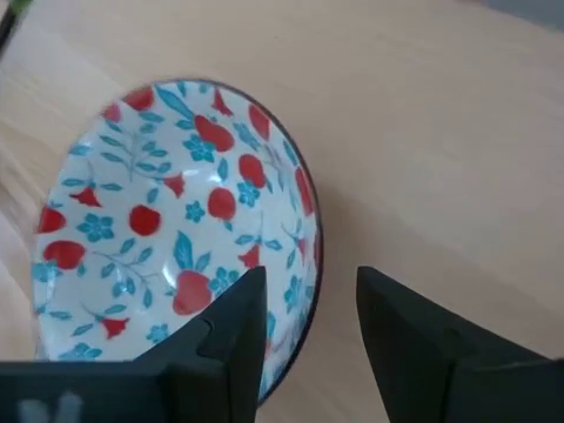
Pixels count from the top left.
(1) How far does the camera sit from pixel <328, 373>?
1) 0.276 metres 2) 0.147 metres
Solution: 2) 0.147 metres
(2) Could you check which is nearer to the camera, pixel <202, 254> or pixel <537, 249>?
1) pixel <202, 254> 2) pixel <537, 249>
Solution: 2) pixel <537, 249>
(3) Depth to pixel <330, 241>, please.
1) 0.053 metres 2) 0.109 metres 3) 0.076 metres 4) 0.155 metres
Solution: 4) 0.155 metres
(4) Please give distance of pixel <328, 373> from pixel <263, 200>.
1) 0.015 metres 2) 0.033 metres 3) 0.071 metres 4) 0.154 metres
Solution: 3) 0.071 metres
